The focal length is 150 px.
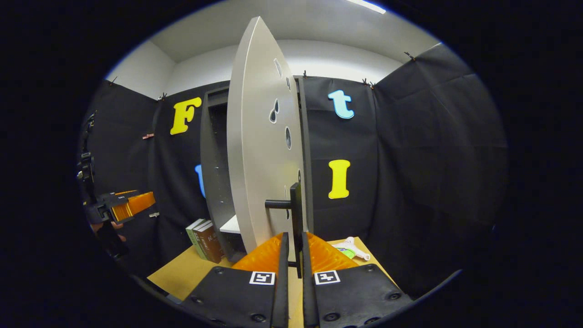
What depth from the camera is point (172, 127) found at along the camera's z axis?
0.64 m

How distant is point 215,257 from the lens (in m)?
0.48

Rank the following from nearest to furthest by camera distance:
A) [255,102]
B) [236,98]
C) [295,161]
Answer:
[236,98], [255,102], [295,161]

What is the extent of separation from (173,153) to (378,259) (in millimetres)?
1646

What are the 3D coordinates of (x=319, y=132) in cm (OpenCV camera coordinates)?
(16.4, -24.2, 86.6)

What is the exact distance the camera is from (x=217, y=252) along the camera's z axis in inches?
20.07

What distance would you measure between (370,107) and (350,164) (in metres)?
0.52

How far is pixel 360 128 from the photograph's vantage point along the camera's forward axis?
88.4 centimetres

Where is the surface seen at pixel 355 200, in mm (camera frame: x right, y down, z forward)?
(434, 257, 924)

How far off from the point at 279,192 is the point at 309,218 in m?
0.27

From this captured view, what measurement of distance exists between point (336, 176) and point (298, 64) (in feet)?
3.22

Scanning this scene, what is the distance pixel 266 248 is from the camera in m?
0.10

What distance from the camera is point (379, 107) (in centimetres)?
83.5

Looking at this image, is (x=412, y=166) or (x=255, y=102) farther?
(x=412, y=166)

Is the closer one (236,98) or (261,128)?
(236,98)

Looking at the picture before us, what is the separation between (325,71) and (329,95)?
11.02 inches

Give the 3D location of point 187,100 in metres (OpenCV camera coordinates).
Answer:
(-0.662, -0.478, 0.656)

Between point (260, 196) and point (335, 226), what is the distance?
0.97 metres

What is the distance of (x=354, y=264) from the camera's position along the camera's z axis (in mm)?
69

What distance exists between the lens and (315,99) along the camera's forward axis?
0.84m

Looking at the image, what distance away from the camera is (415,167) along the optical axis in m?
0.57

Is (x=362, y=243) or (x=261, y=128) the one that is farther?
(x=362, y=243)

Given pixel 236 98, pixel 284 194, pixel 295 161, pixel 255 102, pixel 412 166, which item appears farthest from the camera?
pixel 412 166
